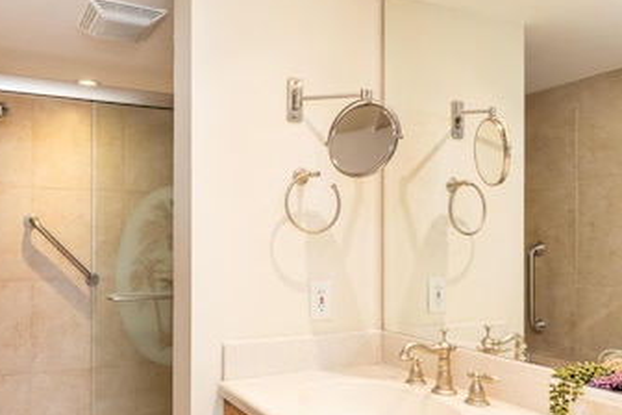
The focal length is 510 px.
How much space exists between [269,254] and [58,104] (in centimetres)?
153

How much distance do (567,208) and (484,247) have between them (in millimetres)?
255

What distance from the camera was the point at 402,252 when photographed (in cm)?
170

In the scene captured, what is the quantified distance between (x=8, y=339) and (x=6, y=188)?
2.61 ft

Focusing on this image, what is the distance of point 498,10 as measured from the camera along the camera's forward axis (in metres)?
1.55

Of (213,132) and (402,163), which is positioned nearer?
(213,132)

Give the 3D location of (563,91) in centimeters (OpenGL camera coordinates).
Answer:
(59, 27, -136)

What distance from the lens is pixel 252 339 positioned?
147cm

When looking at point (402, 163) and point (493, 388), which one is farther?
point (402, 163)

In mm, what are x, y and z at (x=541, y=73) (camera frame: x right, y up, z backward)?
(564, 328, -1420)

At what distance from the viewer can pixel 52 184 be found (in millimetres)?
2560

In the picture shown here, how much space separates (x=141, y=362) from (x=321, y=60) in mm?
1592

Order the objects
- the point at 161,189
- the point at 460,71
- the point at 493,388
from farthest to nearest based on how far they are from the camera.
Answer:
1. the point at 161,189
2. the point at 460,71
3. the point at 493,388

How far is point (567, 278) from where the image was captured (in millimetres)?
1335

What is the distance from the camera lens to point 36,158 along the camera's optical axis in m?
2.52

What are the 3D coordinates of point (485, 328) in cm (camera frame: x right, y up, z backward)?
(48, -35, -149)

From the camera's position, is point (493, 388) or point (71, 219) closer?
point (493, 388)

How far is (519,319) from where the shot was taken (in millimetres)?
1408

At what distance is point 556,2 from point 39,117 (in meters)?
2.25

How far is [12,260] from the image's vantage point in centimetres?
246

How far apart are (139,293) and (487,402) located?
5.33 ft

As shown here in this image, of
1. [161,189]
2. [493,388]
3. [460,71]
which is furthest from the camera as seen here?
[161,189]

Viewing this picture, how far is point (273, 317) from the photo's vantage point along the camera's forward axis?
59.9 inches
